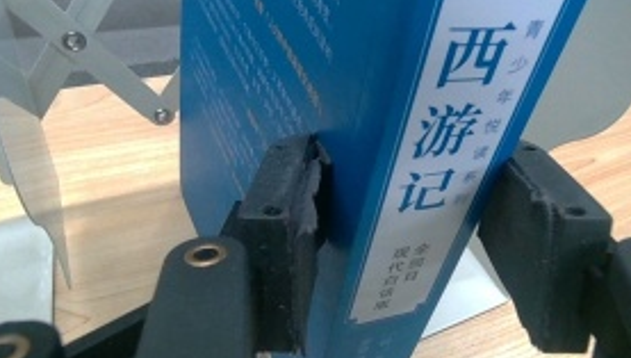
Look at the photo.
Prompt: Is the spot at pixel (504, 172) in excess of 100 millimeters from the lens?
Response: No

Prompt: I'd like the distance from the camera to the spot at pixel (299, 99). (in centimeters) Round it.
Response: Roughly 10 centimeters

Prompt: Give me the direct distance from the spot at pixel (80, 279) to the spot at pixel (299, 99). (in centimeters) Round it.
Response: Roughly 20 centimeters

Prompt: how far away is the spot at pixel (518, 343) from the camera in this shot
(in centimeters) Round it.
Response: Roughly 25 centimeters

